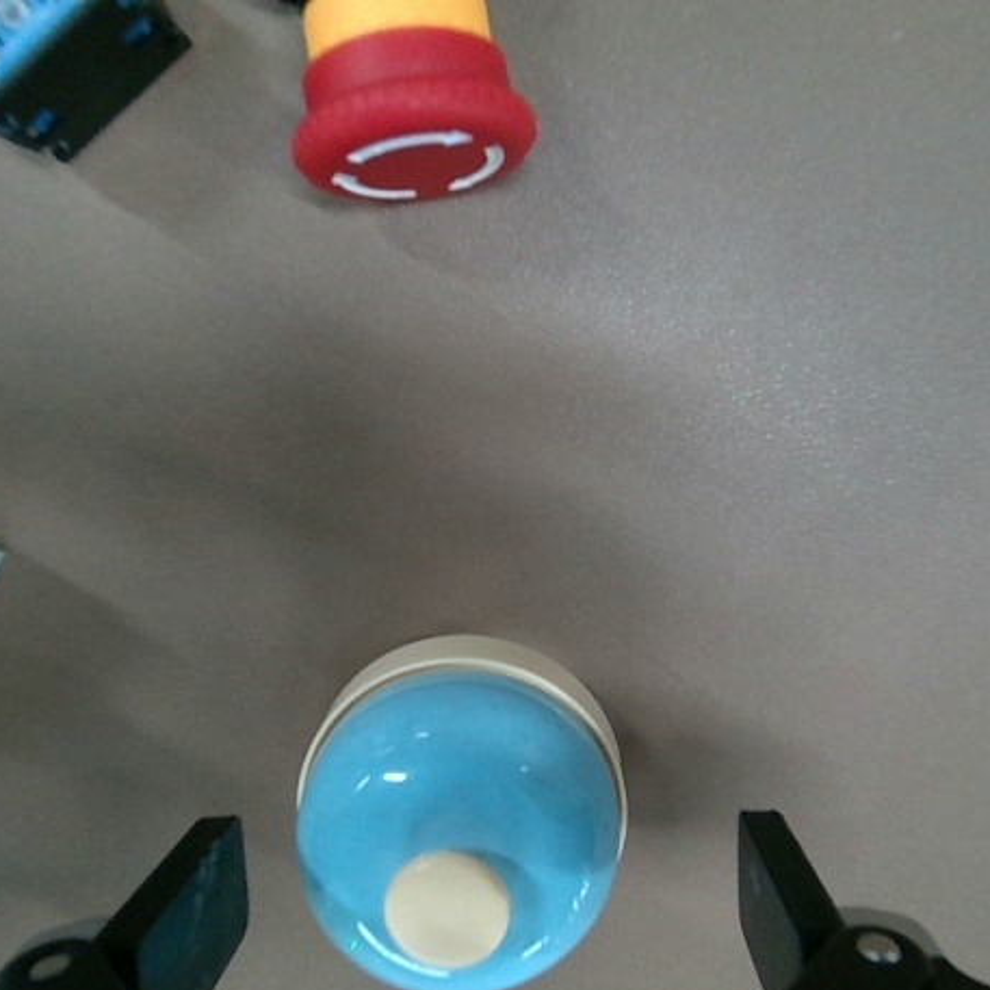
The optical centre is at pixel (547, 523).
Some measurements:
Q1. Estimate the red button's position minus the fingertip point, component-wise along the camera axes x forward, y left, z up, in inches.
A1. (-1.9, 0.3, 4.6)

